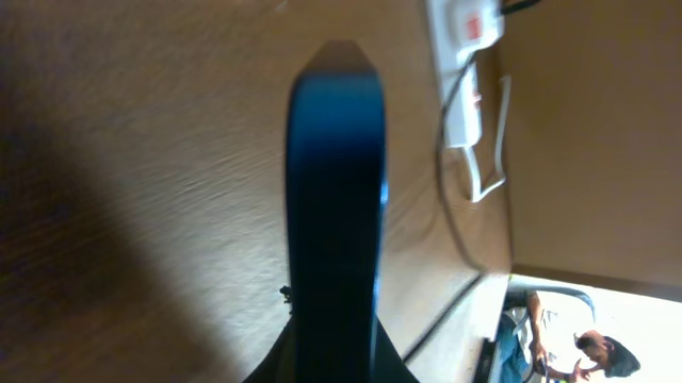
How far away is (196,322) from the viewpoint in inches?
5.20

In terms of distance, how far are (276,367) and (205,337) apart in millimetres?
93

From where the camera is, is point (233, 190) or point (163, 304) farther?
point (233, 190)

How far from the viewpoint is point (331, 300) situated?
5.7 centimetres

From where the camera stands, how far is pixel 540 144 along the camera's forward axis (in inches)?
26.89

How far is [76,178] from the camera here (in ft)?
0.33

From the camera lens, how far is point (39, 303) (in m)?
0.09

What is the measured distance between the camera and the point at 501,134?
0.65 m

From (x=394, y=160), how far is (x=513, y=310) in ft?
7.93

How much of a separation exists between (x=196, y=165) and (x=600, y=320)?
2.71 m

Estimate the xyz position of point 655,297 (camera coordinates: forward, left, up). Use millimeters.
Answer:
(676, -620, -208)

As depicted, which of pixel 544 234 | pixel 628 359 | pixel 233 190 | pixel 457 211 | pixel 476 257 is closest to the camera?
pixel 233 190

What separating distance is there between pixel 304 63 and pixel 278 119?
3.9cm

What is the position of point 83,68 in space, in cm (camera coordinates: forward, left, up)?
(10.3, 7.8, 3.7)

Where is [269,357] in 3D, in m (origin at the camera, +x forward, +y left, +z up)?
(0.061, 0.013, -0.029)

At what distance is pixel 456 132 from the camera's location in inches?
15.14

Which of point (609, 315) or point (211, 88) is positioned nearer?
point (211, 88)

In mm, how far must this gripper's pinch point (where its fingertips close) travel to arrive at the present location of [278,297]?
81

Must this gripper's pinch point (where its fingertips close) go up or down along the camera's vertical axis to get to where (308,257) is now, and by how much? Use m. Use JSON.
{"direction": "up", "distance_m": 0.023}

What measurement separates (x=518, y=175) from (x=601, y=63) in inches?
9.65

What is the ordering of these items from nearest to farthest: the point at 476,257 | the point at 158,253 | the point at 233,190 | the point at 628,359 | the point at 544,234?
the point at 158,253 → the point at 233,190 → the point at 476,257 → the point at 544,234 → the point at 628,359

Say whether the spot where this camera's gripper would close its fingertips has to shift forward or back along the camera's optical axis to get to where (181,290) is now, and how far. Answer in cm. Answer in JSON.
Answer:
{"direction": "forward", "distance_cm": 3.2}

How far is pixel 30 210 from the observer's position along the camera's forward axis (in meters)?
0.09

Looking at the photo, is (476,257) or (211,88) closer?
(211,88)

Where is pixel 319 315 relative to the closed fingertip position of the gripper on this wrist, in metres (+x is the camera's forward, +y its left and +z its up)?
(-0.037, 0.003, 0.013)

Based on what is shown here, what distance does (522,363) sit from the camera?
2202 mm

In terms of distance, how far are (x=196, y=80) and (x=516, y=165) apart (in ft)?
2.39
